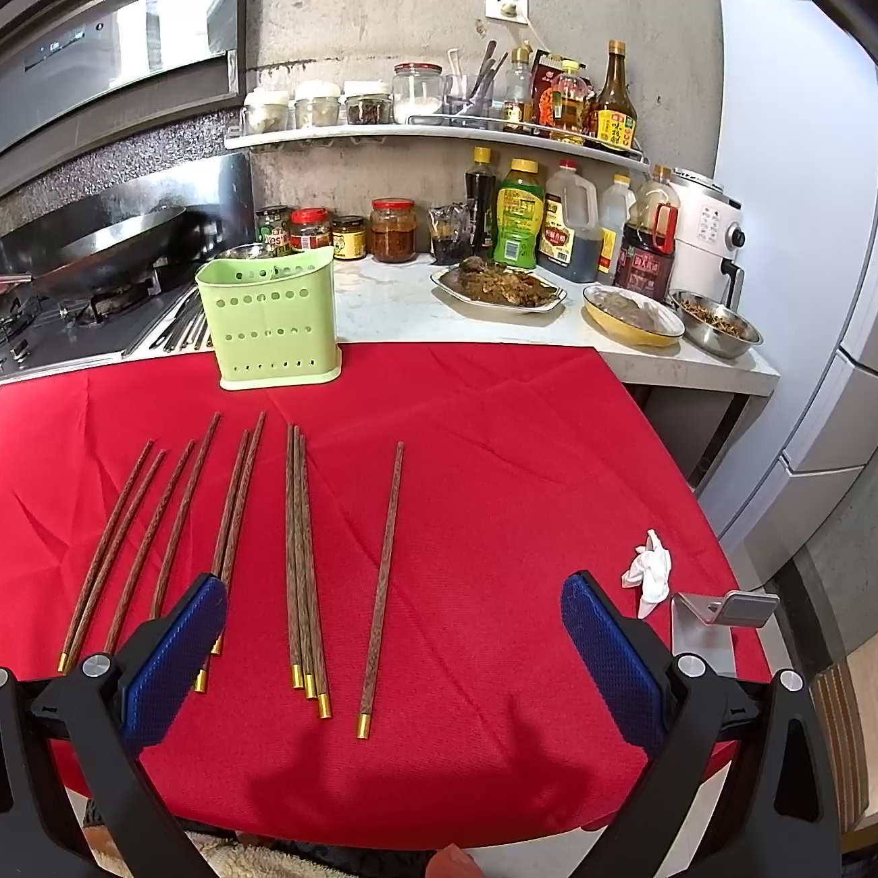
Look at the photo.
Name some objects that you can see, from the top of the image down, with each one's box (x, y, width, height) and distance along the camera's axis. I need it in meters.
1. green yellow bottle: [493, 159, 52, 110]; 0.691 m
2. white air fryer: [670, 168, 75, 142]; 0.550 m
3. glass jar: [370, 198, 47, 65]; 0.713 m
4. glass jar: [290, 207, 42, 44]; 0.724 m
5. glass jar: [332, 215, 35, 45]; 0.748 m
6. light green plastic basket: [196, 247, 145, 143]; 0.397 m
7. plate of food: [431, 257, 136, 56]; 0.616 m
8. plate of food: [583, 284, 102, 62]; 0.543 m
9. stainless steel bowl: [670, 290, 93, 69]; 0.551 m
10. brown wooden chopstick: [357, 442, 47, 298]; 0.209 m
11. crumpled white tissue: [621, 530, 50, 89]; 0.252 m

